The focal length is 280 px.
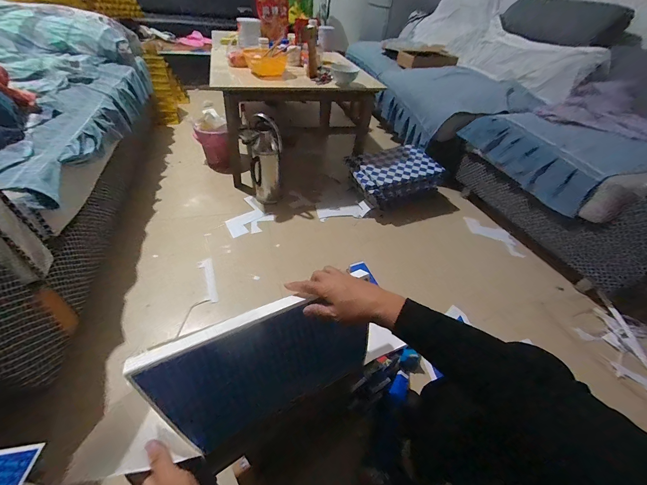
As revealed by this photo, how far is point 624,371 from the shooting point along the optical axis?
0.98m

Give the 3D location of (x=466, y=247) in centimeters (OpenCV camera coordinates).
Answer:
(70.1, 2.4, 136.9)

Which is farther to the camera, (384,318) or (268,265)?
(268,265)

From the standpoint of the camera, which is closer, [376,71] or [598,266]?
[598,266]

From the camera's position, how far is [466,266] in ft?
4.38

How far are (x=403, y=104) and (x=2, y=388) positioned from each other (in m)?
2.19

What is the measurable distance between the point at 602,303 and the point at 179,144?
7.943 feet

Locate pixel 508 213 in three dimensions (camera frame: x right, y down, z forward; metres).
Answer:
(0.959, -0.151, 1.452)

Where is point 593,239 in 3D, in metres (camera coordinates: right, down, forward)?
(1.156, -0.013, 1.196)

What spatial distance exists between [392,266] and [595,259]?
2.971 ft

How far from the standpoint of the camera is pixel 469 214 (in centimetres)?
157.8

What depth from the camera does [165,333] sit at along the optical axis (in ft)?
2.98

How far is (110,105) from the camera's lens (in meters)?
1.20

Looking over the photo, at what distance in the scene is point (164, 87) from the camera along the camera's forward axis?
6.843 ft

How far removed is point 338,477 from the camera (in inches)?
24.65

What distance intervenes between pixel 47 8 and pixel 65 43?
0.28m

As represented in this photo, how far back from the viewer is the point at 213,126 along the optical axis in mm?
1615

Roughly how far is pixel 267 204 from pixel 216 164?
21.91 inches

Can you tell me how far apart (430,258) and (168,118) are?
6.849 ft

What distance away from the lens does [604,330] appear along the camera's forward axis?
1.07 metres

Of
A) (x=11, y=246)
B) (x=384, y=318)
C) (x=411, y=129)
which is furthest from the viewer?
(x=411, y=129)

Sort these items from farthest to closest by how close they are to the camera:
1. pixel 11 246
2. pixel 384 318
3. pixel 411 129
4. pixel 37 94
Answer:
pixel 411 129 > pixel 37 94 > pixel 11 246 > pixel 384 318

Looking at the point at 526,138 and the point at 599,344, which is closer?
the point at 599,344
